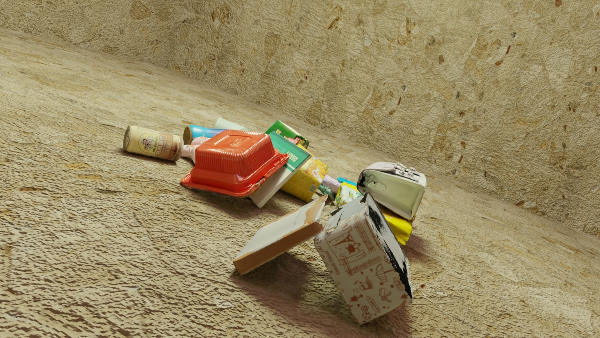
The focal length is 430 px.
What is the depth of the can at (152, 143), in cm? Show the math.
Opposite edges: (123, 137), (182, 150)
Actual span across the line of sight ≈ 13.0 cm
Apparent span = √((182 − 123)² + (150 − 137)²) = 60 px
Depth = focal length × actual span / apparent span = 430 × 13.0 / 60 = 93.2 cm
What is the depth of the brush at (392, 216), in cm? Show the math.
Opposite edges: (338, 189), (411, 228)
Actual span across the line of sight ≈ 21.7 cm
Apparent span = √((411 − 338)² + (228 − 189)²) = 83 px
Depth = focal length × actual span / apparent span = 430 × 21.7 / 83 = 112.4 cm
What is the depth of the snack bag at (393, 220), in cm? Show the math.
Opposite edges: (337, 191), (410, 235)
Actual span across the line of sight ≈ 19.3 cm
Apparent span = √((410 − 337)² + (235 − 191)²) = 85 px
Depth = focal length × actual span / apparent span = 430 × 19.3 / 85 = 97.6 cm
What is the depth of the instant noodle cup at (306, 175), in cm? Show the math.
Opposite edges: (321, 161), (294, 196)
Actual span across the line of sight ≈ 10.6 cm
Apparent span = √((321 − 294)² + (196 − 161)²) = 44 px
Depth = focal length × actual span / apparent span = 430 × 10.6 / 44 = 103.6 cm
